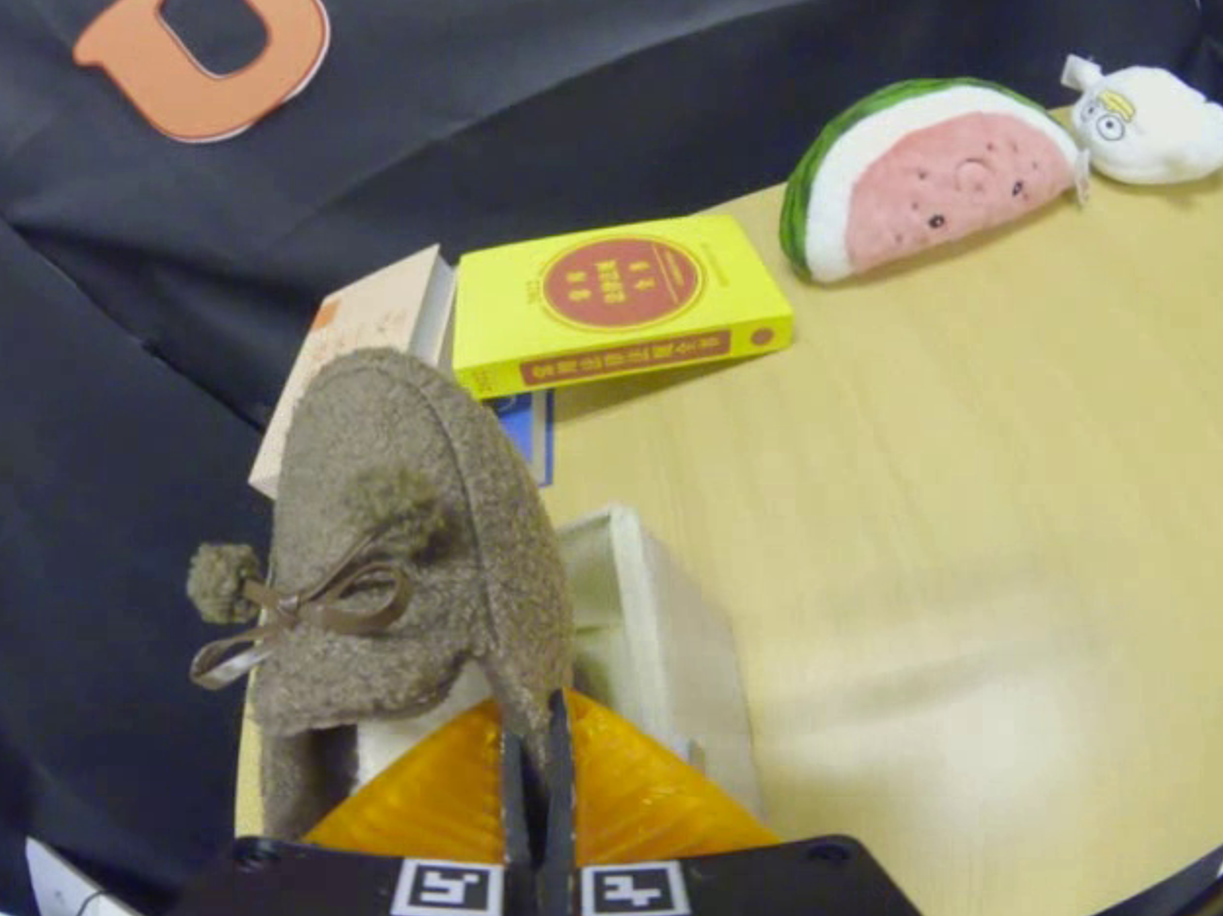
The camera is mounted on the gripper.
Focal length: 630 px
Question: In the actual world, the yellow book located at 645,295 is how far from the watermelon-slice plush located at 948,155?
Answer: 28.8 cm

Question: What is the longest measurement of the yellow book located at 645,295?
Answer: 25.8 cm

